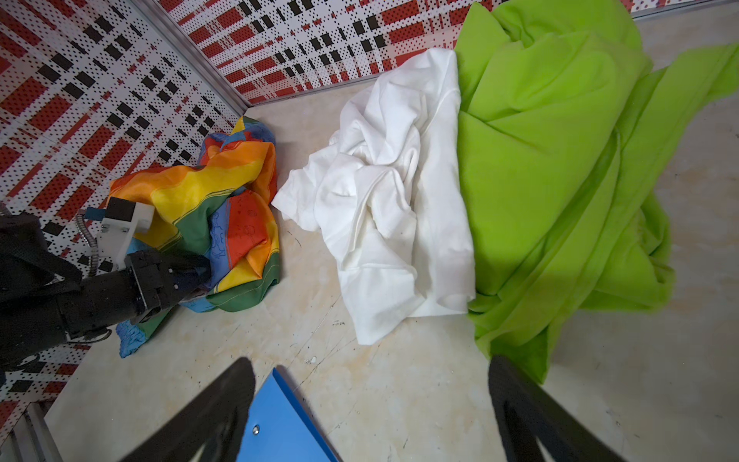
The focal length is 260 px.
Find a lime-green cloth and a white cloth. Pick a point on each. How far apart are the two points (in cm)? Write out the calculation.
Lime-green cloth: at (573, 124), depth ≈ 16.5 cm
White cloth: at (373, 191), depth ≈ 22.6 cm
Gap in the image plane ≈ 13.1 cm
Depth gap = 22.6 - 16.5 = 6.1 cm
Straight-line distance = √(gap in the image plane² + depth gap²) = √(13.1² + 6.1²) = 14.5 cm
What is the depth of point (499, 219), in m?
0.184
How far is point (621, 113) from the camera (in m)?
0.167
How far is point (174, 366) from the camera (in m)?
0.377
